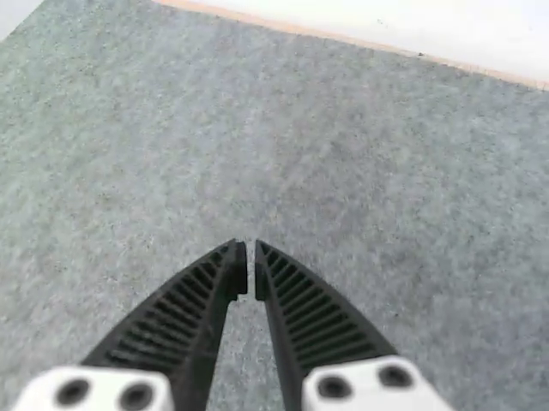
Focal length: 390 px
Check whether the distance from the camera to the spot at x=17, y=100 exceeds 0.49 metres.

No

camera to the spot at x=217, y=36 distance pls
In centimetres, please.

28.0 centimetres

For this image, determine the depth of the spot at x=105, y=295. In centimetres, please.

21.0 centimetres

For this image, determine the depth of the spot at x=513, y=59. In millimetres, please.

232 millimetres

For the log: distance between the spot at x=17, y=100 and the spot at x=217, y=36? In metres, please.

0.159 metres

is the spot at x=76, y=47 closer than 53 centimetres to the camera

Yes

